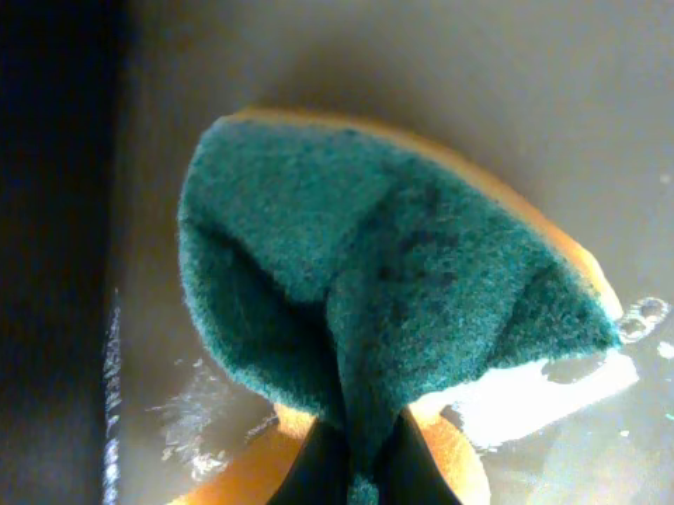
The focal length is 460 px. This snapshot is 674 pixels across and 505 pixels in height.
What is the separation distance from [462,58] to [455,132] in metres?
0.014

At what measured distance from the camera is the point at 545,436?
0.380 feet

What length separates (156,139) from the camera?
0.091m

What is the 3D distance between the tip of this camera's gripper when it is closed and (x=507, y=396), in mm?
40

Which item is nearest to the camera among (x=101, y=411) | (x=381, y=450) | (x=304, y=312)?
(x=381, y=450)

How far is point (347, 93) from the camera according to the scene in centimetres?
8.7

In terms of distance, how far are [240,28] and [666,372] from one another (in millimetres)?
126

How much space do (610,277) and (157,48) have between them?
0.344 feet

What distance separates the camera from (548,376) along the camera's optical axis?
0.355 ft

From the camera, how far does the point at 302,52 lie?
85mm

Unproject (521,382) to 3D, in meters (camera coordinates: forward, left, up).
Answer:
(0.108, -0.045, -0.032)

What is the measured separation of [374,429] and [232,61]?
7.0 centimetres

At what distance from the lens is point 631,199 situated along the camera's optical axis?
0.093 meters

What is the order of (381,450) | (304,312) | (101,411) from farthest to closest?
1. (101,411)
2. (304,312)
3. (381,450)

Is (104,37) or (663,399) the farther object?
(663,399)

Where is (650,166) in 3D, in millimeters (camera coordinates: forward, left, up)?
(91, -66, 18)

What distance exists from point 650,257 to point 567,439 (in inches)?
2.09

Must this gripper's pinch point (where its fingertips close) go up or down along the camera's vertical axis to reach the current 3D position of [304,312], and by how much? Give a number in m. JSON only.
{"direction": "up", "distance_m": 0.022}

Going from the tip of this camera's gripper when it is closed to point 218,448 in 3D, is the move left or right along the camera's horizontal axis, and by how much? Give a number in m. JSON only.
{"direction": "left", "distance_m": 0.036}

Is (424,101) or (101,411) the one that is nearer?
(424,101)

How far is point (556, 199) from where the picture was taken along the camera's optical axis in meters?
0.094

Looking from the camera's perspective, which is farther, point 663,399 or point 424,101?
point 663,399

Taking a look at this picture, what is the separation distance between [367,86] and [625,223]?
0.208 feet

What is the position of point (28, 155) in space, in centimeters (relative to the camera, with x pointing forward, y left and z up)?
(8.6, 5.5, 1.8)

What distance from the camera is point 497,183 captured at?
0.295 ft

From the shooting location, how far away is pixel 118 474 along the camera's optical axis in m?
0.120

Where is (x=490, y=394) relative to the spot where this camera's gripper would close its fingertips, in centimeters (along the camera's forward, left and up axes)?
(1.5, -3.2, -0.1)
